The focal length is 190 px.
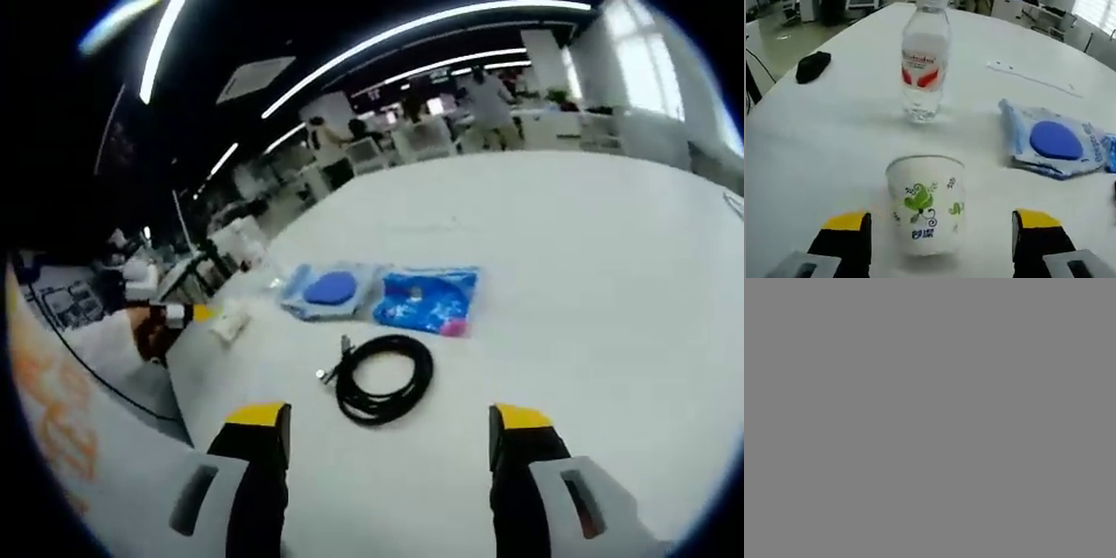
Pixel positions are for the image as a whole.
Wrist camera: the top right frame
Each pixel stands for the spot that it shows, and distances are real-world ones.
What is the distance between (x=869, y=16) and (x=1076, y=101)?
76.0cm

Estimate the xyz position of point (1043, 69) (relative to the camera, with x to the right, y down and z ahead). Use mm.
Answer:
(319, -194, 452)

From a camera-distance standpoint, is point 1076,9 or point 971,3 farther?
point 1076,9

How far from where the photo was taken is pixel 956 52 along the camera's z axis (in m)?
0.43

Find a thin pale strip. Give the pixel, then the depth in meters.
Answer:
(1036, 79), 0.406 meters

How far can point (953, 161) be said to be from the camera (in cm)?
16.7

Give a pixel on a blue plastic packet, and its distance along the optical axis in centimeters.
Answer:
(1060, 145), 25.5 centimeters

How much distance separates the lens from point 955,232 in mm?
136

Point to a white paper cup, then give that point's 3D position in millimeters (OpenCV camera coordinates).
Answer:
(926,204), at (-4, 50, 140)

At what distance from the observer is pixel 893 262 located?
0.15m

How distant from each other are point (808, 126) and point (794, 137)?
0.03 m

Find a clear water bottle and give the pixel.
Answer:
[922,57]

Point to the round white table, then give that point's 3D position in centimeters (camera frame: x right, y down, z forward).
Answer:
(808, 158), at (-16.2, 2.7, 21.6)

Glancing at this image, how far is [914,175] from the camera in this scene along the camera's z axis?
0.504 feet

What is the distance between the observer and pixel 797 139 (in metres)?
0.23

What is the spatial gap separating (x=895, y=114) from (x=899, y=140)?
50 mm

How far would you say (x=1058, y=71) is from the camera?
0.47 m

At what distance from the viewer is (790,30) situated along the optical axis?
255.8 cm

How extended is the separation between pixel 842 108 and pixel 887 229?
19.8 cm

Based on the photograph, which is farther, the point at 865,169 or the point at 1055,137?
the point at 1055,137

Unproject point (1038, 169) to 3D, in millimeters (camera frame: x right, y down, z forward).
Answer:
(147, 44, 231)

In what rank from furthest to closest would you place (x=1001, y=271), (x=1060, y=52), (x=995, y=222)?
(x=1060, y=52) > (x=995, y=222) > (x=1001, y=271)
